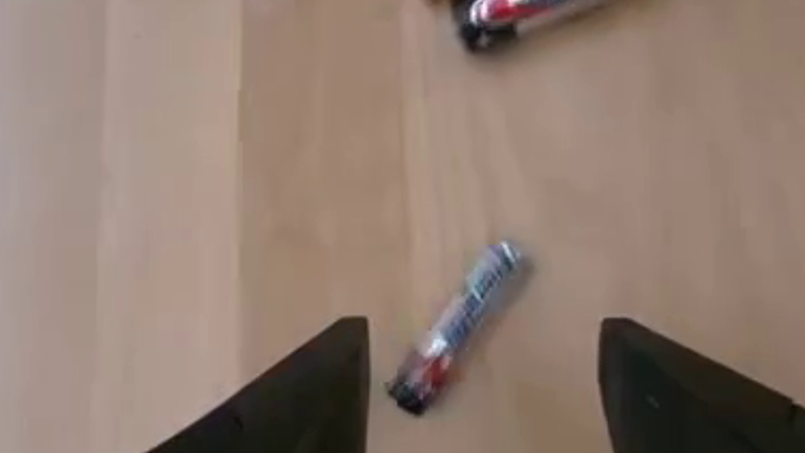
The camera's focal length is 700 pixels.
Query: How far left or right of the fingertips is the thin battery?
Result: left: 0.5 centimeters
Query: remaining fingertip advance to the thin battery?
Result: 4.2 centimeters
